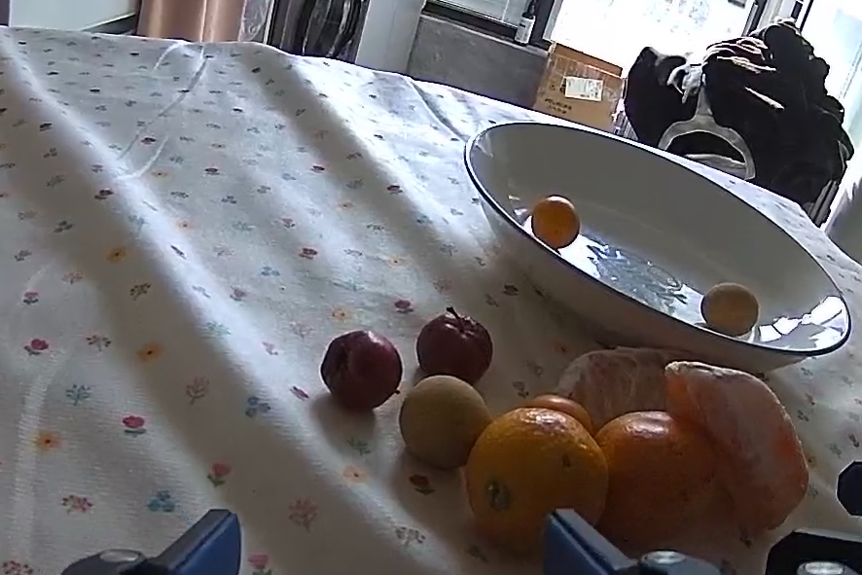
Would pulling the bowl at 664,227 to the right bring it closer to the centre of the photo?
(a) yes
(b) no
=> (b)
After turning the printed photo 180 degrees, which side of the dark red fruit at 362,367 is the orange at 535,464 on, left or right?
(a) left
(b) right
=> (a)
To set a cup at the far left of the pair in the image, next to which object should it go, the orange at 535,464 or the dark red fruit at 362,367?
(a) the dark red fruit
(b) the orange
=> (a)
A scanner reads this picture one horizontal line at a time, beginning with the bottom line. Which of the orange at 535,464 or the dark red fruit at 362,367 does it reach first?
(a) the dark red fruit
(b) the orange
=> (b)
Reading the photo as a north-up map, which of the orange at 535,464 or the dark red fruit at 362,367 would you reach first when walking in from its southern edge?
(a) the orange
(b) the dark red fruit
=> (a)
